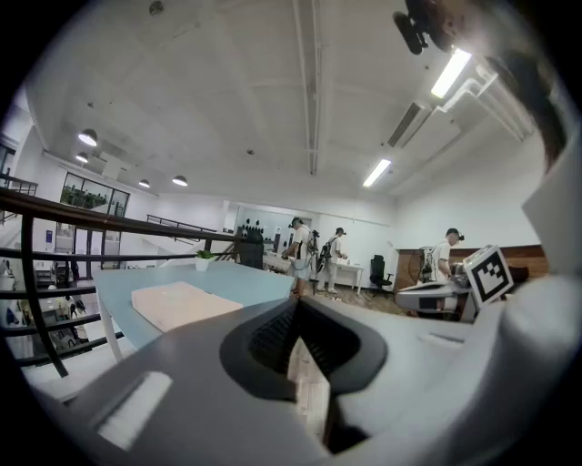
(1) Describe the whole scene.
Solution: A gripper's dark jaws are in the foreground, near a light blue table with a pale flat item and a small potted plant on it. Several people in light tops stand further back in a white-walled room with ceiling lights. A dark railing runs along the left, and a black-and-white square marker is on the right.
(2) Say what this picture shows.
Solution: A wide-angle view from a gripper shows a bright indoor workspace with tables, a railing and several people.
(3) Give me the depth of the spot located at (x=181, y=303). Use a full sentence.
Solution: From the viewpoint of this photo, the spot located at (x=181, y=303) is 0.34 m away.
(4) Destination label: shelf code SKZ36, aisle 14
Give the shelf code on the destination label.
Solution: The shelf code is SKZ36.
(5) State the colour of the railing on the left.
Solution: The railing on the left is black.
